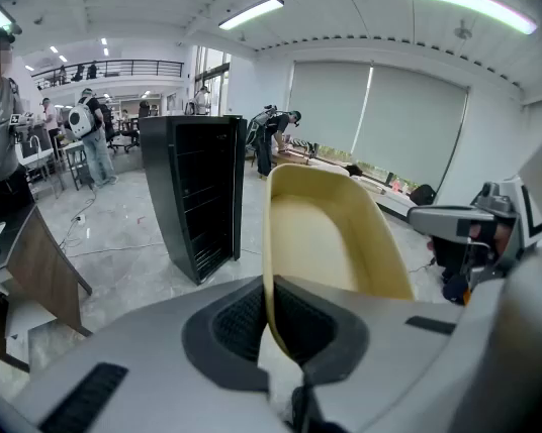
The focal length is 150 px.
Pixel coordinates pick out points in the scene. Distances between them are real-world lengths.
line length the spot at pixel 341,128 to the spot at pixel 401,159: 130 cm
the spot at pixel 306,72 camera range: 243 cm
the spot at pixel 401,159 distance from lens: 217 cm
